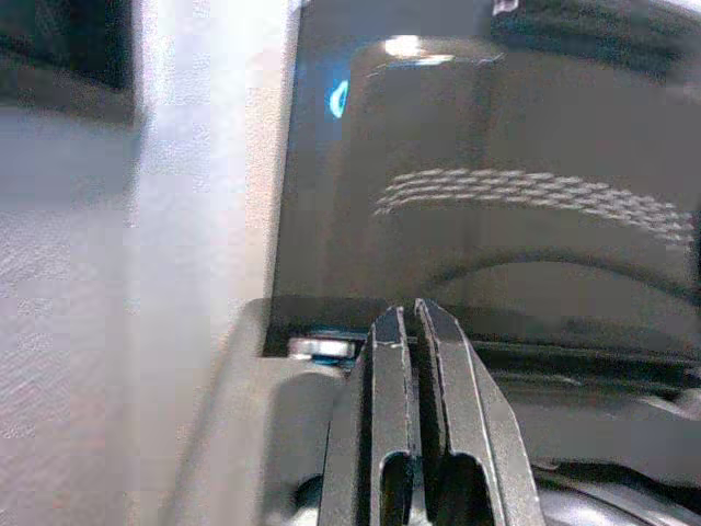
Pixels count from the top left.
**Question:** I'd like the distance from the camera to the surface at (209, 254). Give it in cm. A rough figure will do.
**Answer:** 49 centimetres

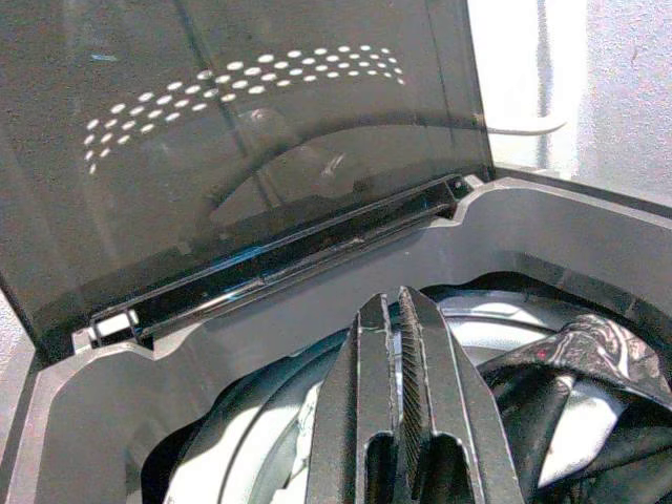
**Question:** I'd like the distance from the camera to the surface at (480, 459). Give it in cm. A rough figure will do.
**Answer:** 6 centimetres

